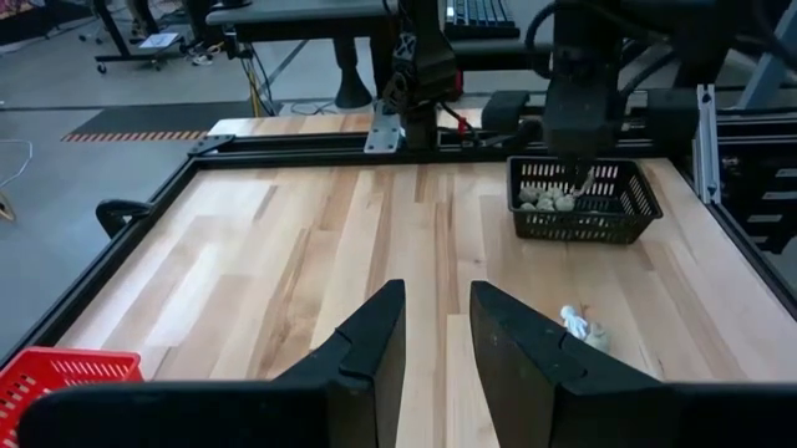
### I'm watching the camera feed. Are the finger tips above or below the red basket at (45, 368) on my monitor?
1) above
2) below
1

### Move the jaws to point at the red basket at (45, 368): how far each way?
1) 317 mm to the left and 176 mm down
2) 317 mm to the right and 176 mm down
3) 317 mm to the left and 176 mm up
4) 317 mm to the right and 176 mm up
1

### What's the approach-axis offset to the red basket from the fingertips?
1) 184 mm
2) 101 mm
1

